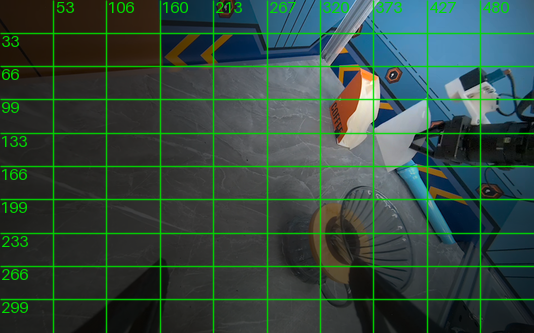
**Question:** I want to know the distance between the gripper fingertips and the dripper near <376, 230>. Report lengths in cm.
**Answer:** 23.6

